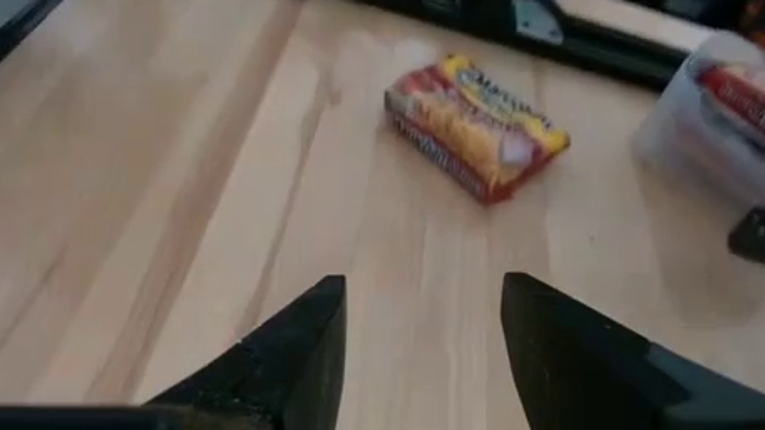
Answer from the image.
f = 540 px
1. Distance between end-effector fingertips and the orange-yellow Maruchan packet?
12.0 inches.
